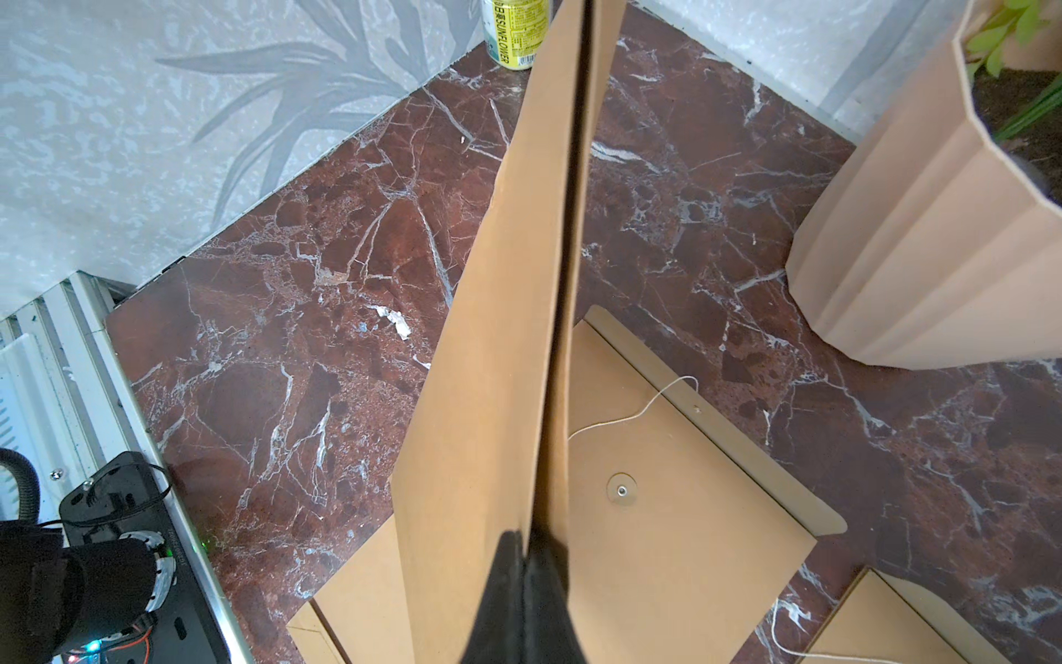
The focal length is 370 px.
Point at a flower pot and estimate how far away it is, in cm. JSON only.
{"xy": [923, 266], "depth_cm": 21.5}
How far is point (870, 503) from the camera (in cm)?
29.1
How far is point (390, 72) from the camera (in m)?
0.487
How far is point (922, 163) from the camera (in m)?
0.199
